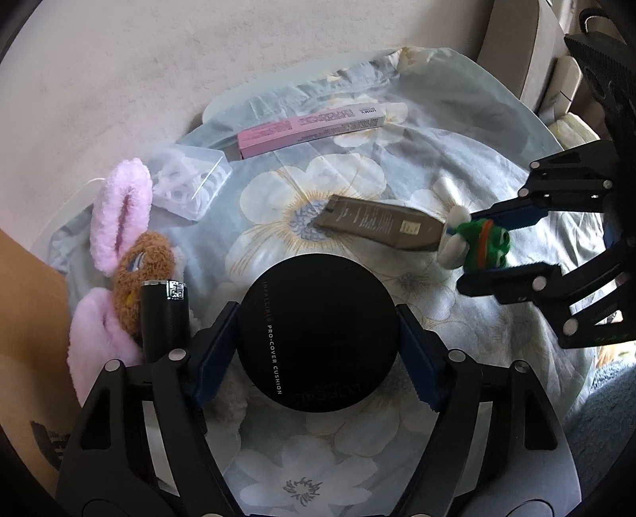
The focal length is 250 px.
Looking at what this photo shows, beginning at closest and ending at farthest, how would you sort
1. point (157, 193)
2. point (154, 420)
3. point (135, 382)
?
point (135, 382) < point (154, 420) < point (157, 193)

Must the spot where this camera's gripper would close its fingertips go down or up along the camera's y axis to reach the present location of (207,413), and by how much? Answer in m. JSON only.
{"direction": "down", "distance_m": 0.044}

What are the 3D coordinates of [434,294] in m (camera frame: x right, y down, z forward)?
(0.076, 0.024, 0.146)

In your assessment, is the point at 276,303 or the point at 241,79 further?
the point at 241,79

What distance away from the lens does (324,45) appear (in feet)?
0.648

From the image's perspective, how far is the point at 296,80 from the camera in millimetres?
207

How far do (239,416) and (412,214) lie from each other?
0.515 ft

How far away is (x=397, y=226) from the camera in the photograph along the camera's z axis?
15.3 cm

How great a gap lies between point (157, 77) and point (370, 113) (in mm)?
191

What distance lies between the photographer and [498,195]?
6.31 inches

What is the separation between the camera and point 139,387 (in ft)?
0.195

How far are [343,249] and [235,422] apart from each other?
12.3 centimetres

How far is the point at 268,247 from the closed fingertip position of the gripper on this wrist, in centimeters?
6.1

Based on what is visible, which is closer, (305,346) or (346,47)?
(305,346)

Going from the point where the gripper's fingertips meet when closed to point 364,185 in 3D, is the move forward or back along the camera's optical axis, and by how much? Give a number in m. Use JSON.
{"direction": "forward", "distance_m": 0.045}

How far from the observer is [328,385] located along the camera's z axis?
9.1 cm

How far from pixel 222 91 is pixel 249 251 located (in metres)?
0.160

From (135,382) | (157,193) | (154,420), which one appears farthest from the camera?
(157,193)

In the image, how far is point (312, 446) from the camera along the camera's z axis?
4.30 inches

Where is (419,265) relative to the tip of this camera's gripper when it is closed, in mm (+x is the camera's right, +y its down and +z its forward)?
(68, -29, 23)

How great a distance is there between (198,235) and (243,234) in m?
0.039

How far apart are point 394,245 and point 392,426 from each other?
0.111 m

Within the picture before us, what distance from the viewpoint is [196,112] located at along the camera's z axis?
7.13 inches

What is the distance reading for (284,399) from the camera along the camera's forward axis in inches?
3.56

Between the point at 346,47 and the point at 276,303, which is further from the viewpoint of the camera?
the point at 346,47

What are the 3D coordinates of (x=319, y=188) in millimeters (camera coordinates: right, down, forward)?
(1, -50, 177)

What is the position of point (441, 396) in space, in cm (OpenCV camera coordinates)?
(3.9, 4.4, 6.1)
